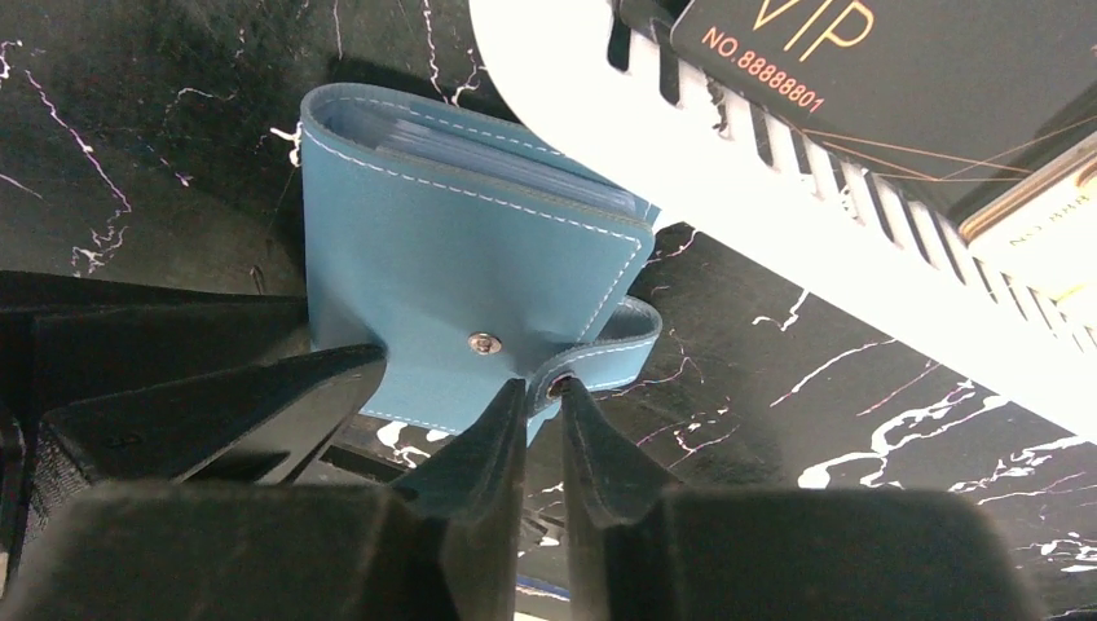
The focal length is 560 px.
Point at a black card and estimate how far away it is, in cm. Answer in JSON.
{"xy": [938, 89], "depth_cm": 9.0}
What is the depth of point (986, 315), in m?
0.099
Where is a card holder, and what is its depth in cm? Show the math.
Position in the image: (477, 246)
Opposite edges: (307, 261), (644, 261)
Size in pixels = 644 - 307 = 337 px
True size ≈ 7.4 cm
Distance = focal length × true size / size in pixels = 560 × 7.4 / 337 = 12.3 cm
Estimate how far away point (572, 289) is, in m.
0.122
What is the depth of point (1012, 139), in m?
0.099
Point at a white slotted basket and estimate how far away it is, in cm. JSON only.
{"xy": [873, 252], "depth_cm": 8.9}
